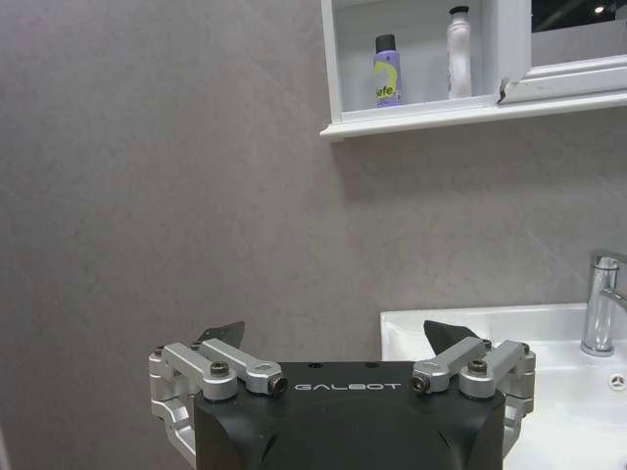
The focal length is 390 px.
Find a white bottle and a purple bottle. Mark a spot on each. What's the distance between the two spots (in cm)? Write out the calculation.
White bottle: pixel (460, 82), depth: about 64.7 cm
Purple bottle: pixel (386, 59), depth: about 65.3 cm
Offset in the image plane: about 13.2 cm
Depth offset = 65.3 - 64.7 = 0.6 cm
Distance = sqrt(offset in the image plane^2 + depth offset^2) = sqrt(13.2^2 + 0.6^2) = 13.2 cm
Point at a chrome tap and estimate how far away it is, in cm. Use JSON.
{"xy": [603, 298], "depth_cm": 67.6}
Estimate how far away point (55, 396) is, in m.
1.022
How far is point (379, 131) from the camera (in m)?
0.638
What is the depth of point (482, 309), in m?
0.786
